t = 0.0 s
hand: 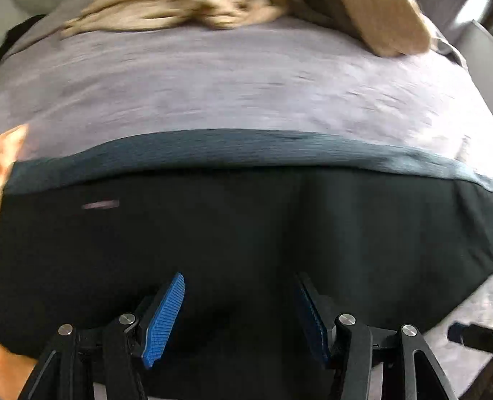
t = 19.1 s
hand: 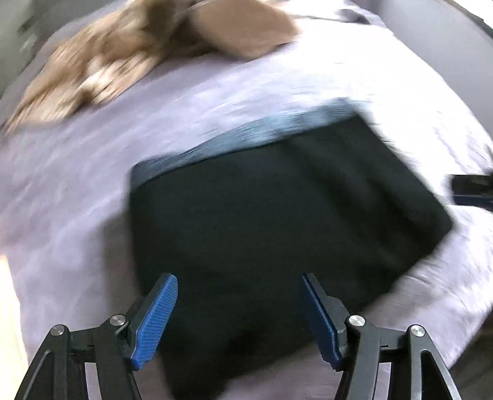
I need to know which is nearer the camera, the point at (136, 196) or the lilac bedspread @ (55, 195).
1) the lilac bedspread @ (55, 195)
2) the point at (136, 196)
2)
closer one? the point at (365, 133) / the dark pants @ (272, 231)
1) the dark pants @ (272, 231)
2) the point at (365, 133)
1)
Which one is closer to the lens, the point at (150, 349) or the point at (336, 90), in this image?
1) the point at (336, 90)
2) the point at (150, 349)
2)
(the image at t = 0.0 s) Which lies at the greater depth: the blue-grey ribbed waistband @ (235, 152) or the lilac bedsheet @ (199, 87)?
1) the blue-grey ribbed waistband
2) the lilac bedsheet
2)
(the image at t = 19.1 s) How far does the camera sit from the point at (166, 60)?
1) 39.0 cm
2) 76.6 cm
1)
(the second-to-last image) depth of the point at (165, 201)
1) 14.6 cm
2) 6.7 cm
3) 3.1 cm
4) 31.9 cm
1)
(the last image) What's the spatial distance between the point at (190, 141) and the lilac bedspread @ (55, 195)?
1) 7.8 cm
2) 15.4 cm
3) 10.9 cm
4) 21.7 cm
4)
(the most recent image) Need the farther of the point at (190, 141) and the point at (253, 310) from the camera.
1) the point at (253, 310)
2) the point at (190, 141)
2)
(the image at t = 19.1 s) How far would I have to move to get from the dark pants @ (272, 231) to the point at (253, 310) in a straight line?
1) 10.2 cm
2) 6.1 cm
2)
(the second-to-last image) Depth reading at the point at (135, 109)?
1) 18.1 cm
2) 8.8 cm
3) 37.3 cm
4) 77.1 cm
1)
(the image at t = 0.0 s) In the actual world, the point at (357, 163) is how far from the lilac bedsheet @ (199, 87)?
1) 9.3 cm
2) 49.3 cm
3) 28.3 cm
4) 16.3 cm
4)
